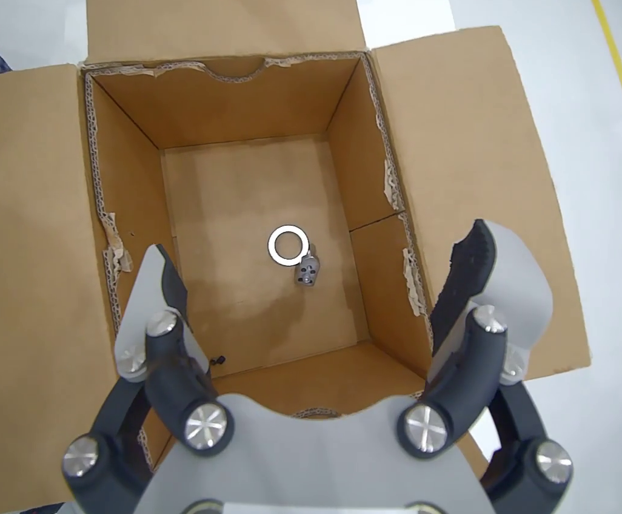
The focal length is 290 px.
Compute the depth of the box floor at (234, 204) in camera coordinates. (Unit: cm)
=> about 37.0 cm
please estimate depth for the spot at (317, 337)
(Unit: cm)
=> about 38.3 cm
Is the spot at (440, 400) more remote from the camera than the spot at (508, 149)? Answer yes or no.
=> no
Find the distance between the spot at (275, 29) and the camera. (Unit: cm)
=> about 22.6 cm
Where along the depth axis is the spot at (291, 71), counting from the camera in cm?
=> about 24.8 cm
